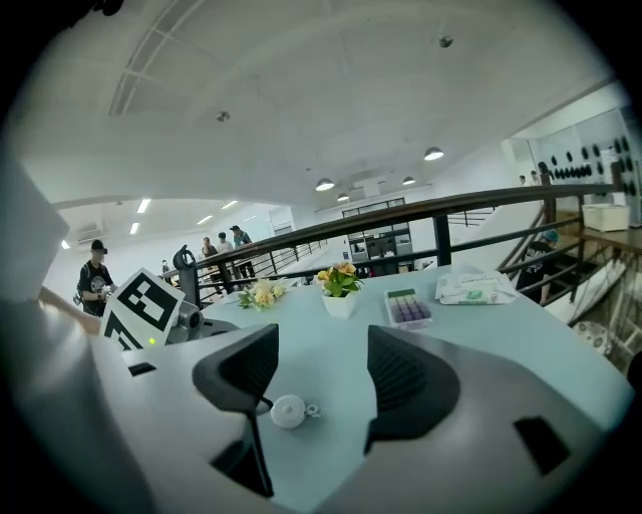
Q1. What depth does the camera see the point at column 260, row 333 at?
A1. 2.9 in.

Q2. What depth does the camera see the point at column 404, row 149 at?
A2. 148.5 in.

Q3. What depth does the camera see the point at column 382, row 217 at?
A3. 24.4 in.

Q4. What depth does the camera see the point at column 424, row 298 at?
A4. 13.7 in.

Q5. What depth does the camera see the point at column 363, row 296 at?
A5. 18.2 in.

